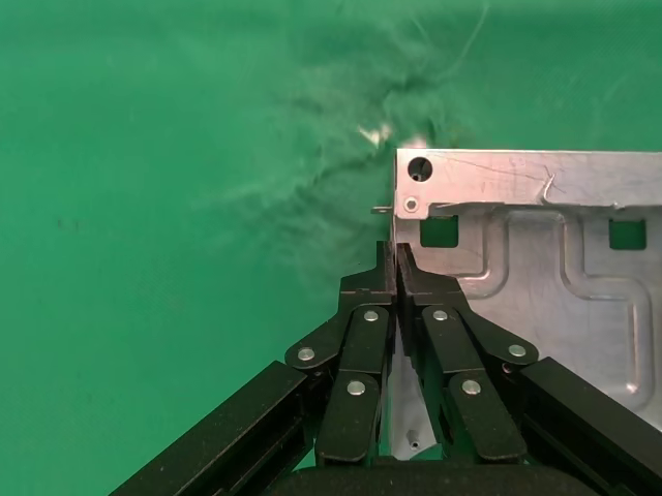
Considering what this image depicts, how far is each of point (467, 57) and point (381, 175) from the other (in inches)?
2.35

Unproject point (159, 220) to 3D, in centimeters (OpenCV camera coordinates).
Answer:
(-6.8, -1.1, 18.8)

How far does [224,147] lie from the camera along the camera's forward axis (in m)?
0.187

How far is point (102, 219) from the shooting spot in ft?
0.624

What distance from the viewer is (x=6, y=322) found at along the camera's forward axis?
0.631 feet

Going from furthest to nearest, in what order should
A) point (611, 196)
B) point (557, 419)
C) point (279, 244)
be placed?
point (279, 244) → point (611, 196) → point (557, 419)

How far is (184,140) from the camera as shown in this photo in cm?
18.8

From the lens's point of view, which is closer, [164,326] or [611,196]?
[611,196]

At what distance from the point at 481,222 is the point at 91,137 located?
0.158m

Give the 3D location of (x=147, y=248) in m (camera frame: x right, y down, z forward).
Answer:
(-0.073, 0.000, 0.188)

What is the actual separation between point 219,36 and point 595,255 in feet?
0.548

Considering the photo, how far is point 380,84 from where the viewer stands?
7.16 inches

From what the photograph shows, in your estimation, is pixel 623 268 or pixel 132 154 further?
pixel 132 154

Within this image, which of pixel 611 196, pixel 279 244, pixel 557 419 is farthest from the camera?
pixel 279 244

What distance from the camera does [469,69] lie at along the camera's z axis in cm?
17.9

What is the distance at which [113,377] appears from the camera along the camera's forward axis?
18.8cm

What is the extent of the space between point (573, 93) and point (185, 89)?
15.8 cm

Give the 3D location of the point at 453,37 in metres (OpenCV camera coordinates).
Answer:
(0.050, -0.086, 0.180)

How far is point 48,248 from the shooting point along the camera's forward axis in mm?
192

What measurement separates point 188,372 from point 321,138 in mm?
108

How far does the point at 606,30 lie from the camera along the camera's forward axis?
0.572 ft

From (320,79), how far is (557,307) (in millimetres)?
126
